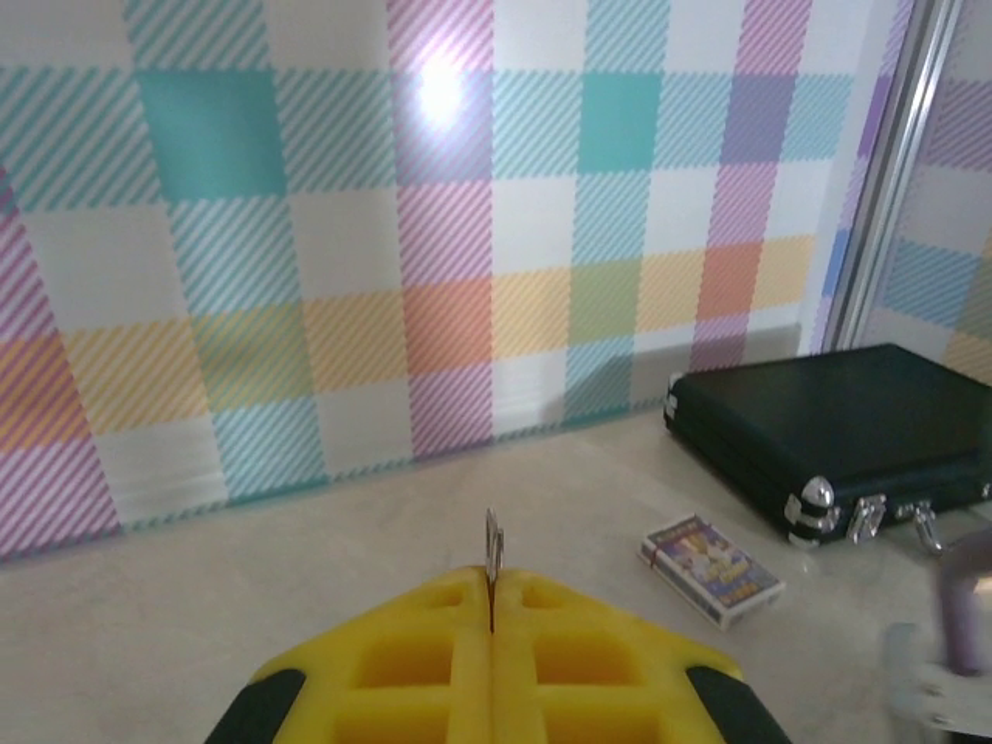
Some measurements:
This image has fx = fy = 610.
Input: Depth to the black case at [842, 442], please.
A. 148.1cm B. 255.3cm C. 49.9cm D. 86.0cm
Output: C
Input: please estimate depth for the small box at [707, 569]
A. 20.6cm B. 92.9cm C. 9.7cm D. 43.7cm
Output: D
